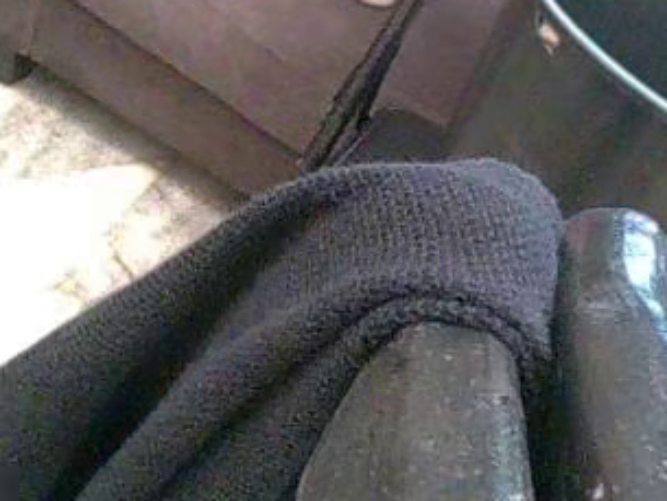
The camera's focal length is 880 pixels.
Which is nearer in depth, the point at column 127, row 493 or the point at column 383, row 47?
the point at column 127, row 493

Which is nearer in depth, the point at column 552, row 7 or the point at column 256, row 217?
the point at column 256, row 217

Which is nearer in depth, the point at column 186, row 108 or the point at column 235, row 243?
the point at column 235, row 243

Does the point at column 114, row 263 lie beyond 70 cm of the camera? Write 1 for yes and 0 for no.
1

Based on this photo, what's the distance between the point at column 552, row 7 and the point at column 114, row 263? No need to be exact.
about 70 cm

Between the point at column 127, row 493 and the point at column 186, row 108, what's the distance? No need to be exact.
about 103 cm

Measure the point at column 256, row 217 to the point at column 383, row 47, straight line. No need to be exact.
about 72 cm

